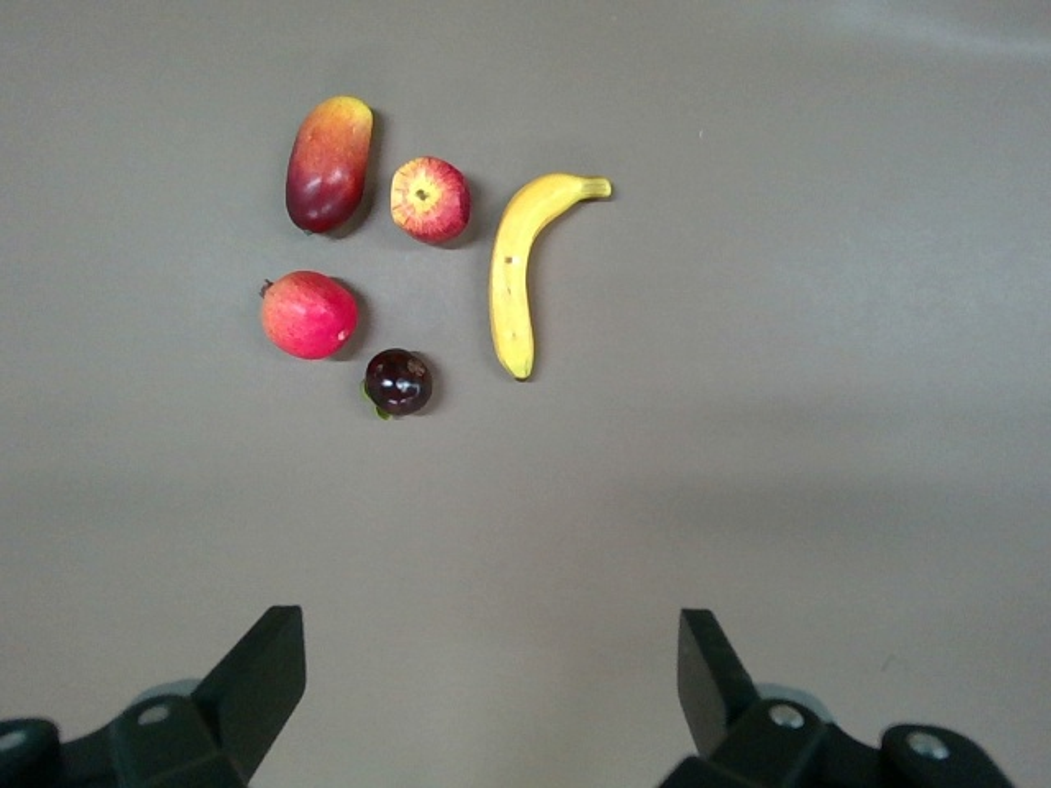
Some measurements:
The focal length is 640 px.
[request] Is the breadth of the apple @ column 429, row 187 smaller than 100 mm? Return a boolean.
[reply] True
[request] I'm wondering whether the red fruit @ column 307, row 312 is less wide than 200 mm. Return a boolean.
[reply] True
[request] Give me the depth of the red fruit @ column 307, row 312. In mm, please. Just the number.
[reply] 538
